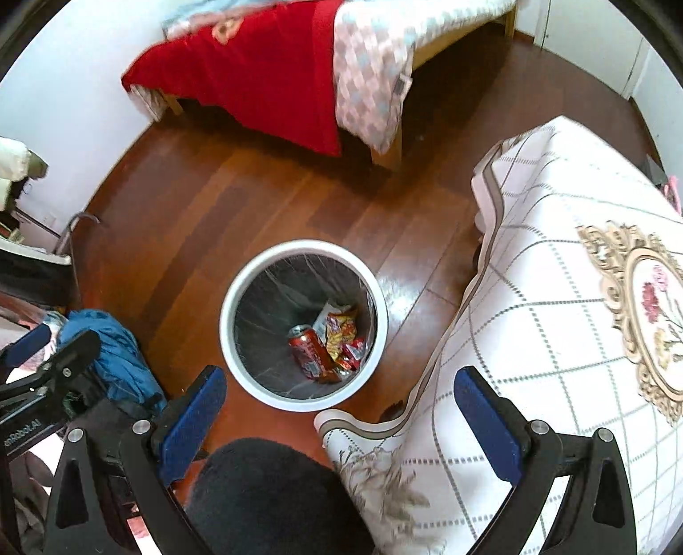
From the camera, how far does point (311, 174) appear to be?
2.681 ft

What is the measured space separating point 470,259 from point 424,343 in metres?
0.24

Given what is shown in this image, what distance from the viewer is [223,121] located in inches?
41.12

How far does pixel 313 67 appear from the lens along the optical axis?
0.48 metres

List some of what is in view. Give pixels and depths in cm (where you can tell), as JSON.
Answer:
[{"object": "yellow snack wrapper", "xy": [339, 330], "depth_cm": 52.9}, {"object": "dark fuzzy slipper", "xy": [271, 499]}, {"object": "small red packet", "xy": [355, 350], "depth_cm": 52.8}, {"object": "white patterned cloth", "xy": [564, 299], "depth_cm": 17.2}, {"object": "red soda can", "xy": [308, 350], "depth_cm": 51.8}]

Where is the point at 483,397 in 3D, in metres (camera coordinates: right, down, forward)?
(0.049, 0.041, 0.080)

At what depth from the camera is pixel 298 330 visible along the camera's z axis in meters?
0.55

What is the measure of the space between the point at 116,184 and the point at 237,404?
140.7 centimetres

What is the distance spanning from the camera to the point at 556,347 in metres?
0.16

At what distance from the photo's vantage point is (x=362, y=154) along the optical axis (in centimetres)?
81.7

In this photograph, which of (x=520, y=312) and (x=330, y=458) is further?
(x=330, y=458)

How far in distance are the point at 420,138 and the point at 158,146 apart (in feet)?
4.25

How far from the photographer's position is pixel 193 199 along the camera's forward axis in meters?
0.89

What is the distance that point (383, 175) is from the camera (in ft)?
2.53

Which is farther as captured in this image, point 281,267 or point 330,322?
point 330,322

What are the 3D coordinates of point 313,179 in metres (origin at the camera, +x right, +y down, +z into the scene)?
(-0.086, -0.301, 0.808)

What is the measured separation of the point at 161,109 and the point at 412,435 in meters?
1.84

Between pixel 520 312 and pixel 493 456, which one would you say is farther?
pixel 520 312
